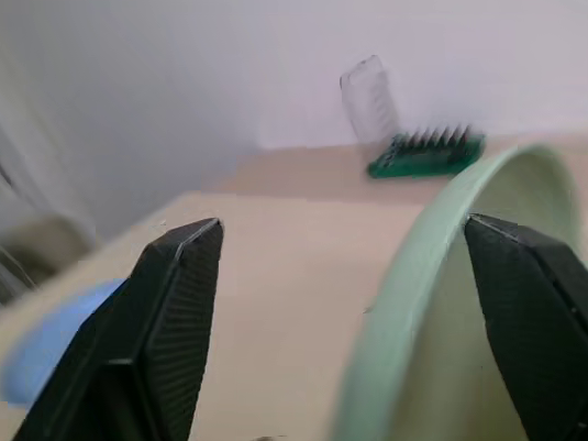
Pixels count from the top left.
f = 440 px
Question: Does point (439, 151) lie beyond 100 cm of the camera? Return a boolean.
Answer: False

Question: Distance between point (408, 313) and point (141, 340) please
Answer in a sentence.
Answer: That's roughly 5.6 cm.

Question: How distant is point (439, 151) from point (213, 252)? Answer in a sentence.
Answer: I get 59.1 cm.

